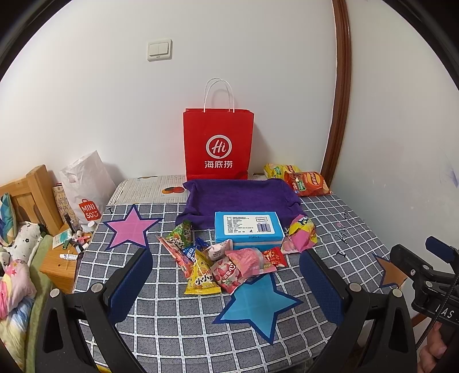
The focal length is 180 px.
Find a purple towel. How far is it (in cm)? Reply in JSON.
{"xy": [211, 196], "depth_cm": 59.1}
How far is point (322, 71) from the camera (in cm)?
55.3
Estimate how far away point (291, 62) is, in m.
0.52
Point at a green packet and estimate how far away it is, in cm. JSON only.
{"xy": [180, 236], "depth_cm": 37.9}
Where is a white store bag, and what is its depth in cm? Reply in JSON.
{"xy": [88, 185], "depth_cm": 49.9}
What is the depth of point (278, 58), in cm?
51.3
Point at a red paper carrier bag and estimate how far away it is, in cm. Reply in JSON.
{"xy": [217, 136], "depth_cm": 54.2}
